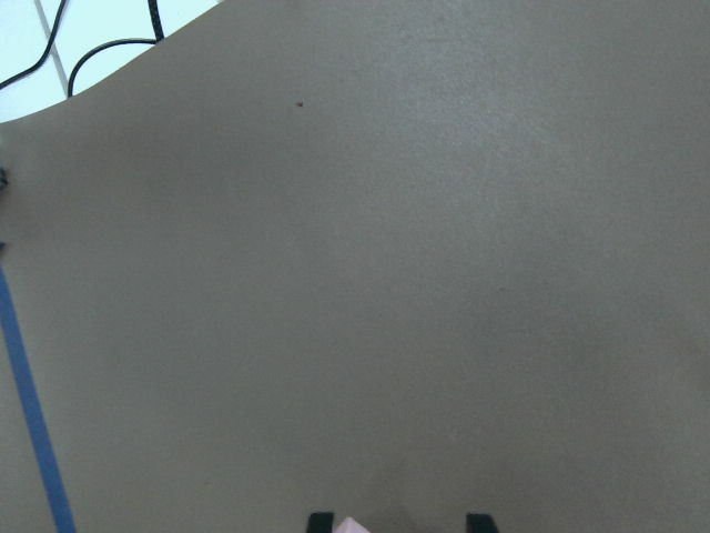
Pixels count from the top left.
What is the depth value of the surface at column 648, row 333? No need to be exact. approximately 19 cm
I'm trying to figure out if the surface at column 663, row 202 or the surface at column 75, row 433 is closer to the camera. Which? the surface at column 663, row 202
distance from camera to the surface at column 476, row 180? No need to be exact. approximately 22 cm
